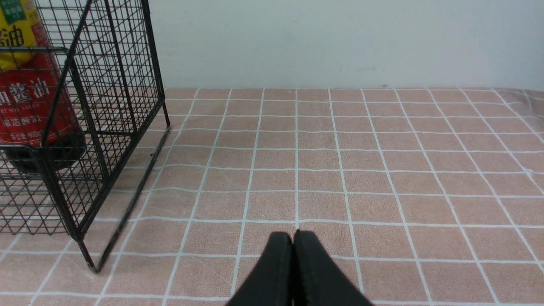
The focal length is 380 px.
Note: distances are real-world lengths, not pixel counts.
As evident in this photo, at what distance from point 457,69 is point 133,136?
478mm

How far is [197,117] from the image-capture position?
0.533 meters

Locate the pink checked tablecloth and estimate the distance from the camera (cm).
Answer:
(382, 161), 44.5 cm

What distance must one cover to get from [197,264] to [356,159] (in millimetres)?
219

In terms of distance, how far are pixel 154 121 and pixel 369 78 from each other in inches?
13.00

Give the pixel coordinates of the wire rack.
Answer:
[115, 106]

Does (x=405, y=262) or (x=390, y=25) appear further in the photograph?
(x=390, y=25)

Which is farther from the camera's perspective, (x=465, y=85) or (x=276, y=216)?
(x=465, y=85)

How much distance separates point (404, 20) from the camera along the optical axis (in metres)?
0.551

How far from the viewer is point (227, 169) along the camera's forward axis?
1.427 ft

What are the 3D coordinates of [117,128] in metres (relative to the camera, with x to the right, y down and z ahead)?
(-0.191, -0.037, 0.455)

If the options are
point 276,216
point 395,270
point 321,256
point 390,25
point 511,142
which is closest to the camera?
point 321,256

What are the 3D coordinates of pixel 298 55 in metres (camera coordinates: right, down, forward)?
(0.028, -0.159, 0.586)

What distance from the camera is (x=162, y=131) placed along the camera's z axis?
502 millimetres

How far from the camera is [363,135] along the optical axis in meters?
0.492

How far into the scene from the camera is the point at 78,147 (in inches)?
14.20

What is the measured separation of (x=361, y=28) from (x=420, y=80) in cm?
13.1

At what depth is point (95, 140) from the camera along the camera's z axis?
0.322 meters

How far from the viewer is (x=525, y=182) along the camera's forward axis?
411mm
